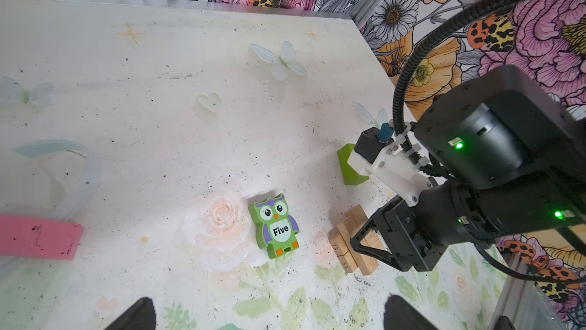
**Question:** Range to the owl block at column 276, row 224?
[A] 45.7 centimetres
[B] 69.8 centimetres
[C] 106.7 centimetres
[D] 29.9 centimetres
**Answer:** D

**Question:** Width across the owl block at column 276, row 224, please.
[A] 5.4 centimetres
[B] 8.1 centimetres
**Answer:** A

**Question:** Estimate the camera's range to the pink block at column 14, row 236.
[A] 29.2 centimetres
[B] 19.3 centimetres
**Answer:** B

